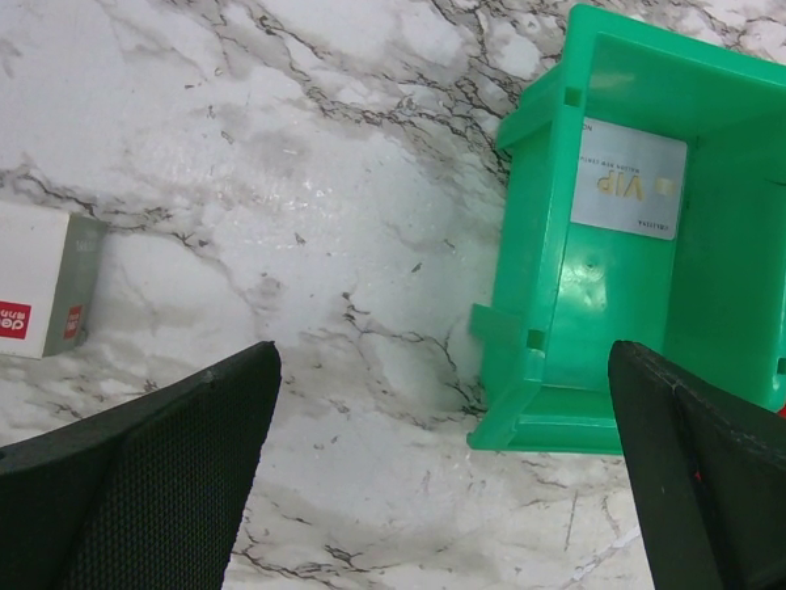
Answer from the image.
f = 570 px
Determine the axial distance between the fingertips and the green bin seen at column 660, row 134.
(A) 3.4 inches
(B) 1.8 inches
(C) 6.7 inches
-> (C)
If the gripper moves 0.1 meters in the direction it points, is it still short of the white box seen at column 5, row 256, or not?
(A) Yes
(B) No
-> (B)
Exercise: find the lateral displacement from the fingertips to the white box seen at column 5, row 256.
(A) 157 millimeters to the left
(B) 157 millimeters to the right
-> (A)
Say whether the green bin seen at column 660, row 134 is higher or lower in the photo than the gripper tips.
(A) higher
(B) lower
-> (A)
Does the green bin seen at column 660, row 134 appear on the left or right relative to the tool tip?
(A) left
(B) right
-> (B)
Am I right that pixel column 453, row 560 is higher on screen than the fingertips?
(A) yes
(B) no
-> (B)
